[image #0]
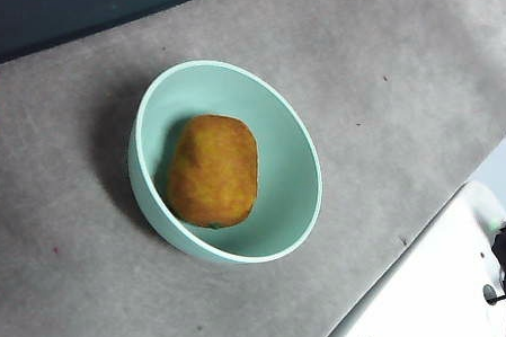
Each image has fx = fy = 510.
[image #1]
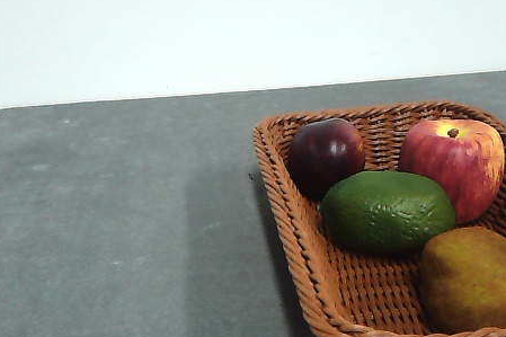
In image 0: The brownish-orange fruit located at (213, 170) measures 0.052 m across.
